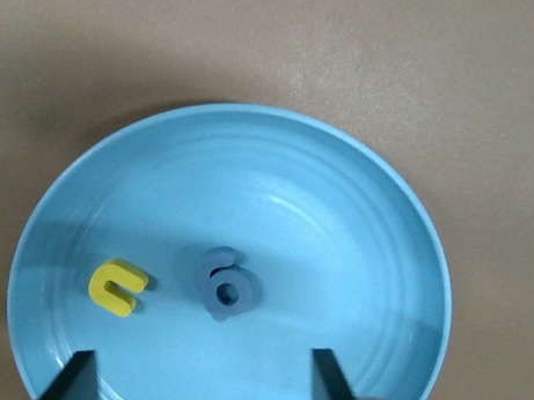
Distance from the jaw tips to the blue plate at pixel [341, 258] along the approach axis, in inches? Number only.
2.1
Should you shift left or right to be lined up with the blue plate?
right
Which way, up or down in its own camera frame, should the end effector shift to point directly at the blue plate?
up
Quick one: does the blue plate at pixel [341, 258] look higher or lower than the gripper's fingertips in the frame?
higher
